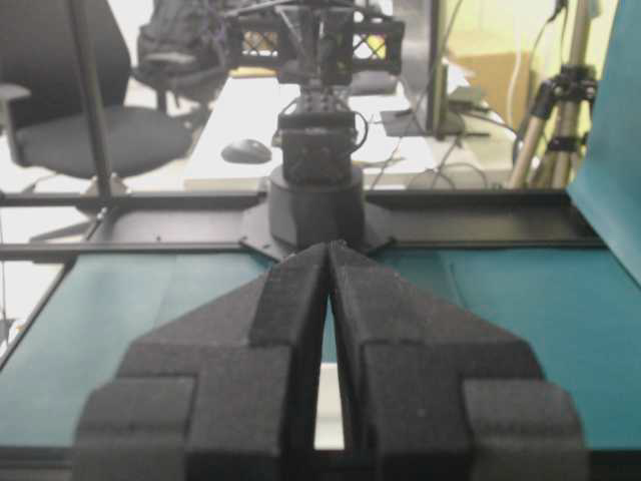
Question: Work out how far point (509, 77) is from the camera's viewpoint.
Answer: About 261.0 centimetres from the camera.

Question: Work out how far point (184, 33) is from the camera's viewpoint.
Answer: About 305.1 centimetres from the camera.

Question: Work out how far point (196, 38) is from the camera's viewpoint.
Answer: About 310.3 centimetres from the camera.

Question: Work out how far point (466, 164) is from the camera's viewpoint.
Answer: About 117.9 centimetres from the camera.

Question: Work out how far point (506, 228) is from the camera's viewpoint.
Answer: About 86.4 centimetres from the camera.

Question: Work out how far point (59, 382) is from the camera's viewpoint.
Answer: About 59.5 centimetres from the camera.

